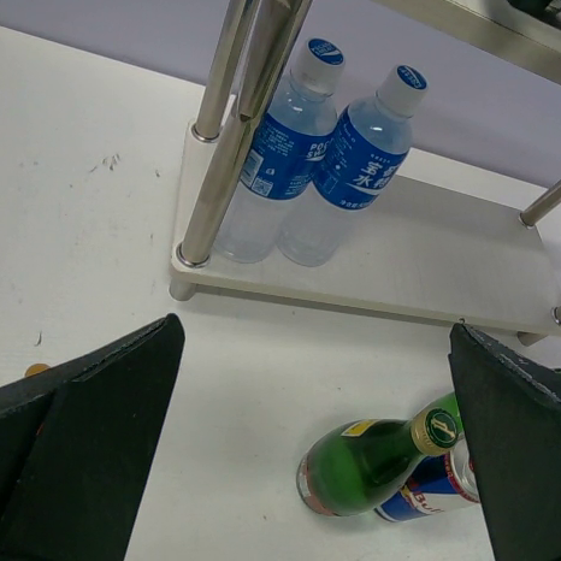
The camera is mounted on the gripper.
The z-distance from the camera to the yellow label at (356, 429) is 0.360 m.
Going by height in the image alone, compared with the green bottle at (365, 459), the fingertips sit higher.
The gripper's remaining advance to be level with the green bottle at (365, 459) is 0.031 m.
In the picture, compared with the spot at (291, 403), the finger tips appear higher.
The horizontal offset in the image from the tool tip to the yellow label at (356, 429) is 0.024 m to the right.
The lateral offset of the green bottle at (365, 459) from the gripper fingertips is 0.029 m to the right.
